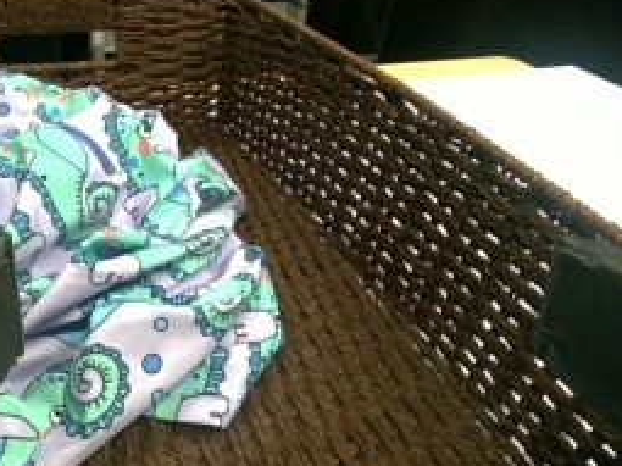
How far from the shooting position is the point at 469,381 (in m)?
0.264

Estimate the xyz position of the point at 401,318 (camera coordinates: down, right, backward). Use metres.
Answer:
(0.046, 0.047, -0.298)

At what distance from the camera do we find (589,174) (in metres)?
0.548

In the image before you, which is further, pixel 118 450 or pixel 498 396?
pixel 498 396

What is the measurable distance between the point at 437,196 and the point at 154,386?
15.2 cm

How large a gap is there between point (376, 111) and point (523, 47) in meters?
1.230

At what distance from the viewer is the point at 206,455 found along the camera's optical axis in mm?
218

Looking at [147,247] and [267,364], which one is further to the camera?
[267,364]

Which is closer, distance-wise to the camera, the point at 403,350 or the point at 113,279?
the point at 113,279

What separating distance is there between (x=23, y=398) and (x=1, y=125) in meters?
0.182

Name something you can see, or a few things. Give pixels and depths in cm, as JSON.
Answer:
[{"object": "cloth", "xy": [93, 264], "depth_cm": 20.1}, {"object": "basket walls", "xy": [398, 206], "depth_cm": 28.3}]

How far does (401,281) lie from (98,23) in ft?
0.855

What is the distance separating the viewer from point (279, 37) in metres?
0.347

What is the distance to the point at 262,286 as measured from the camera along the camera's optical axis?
0.884 ft

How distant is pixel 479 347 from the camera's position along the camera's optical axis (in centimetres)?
25.5

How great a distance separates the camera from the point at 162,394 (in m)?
0.211

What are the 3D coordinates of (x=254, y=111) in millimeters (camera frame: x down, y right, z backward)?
(-92, -43, -396)

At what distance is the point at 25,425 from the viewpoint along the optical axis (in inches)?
7.69
